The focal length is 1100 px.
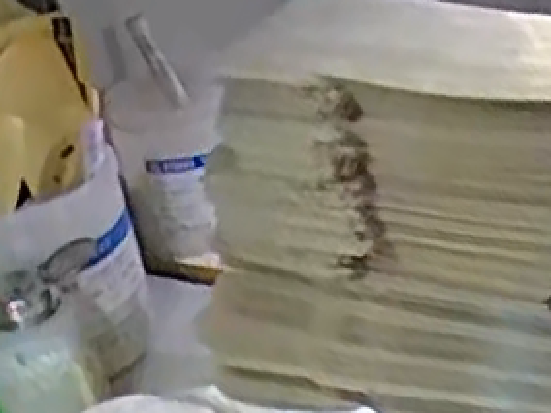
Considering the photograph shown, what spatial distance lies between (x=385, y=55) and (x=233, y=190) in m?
0.10

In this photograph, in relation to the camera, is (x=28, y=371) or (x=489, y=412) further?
(x=28, y=371)

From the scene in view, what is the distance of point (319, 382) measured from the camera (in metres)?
0.62

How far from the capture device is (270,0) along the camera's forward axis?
1126mm

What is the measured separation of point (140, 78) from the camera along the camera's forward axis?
2.917ft

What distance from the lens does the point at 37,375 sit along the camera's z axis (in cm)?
64.2

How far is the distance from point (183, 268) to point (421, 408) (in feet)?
1.02

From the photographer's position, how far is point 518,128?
1.578 feet

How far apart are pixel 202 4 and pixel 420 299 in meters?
0.66

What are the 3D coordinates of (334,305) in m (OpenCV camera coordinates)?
(0.033, 0.055, 0.609)

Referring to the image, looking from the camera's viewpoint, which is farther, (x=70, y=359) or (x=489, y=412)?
(x=70, y=359)

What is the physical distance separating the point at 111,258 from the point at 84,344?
0.06 meters

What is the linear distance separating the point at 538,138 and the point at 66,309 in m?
0.32

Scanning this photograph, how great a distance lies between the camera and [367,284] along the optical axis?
23.17 inches

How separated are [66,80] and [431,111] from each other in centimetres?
28.2

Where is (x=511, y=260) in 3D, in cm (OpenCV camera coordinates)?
(11.3, 2.6, 52.0)

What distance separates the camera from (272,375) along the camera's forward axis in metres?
0.63

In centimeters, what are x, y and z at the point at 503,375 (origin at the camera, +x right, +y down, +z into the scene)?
(11.7, 8.7, 55.3)

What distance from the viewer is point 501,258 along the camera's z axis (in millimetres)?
523

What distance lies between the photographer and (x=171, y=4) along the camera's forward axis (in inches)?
46.15
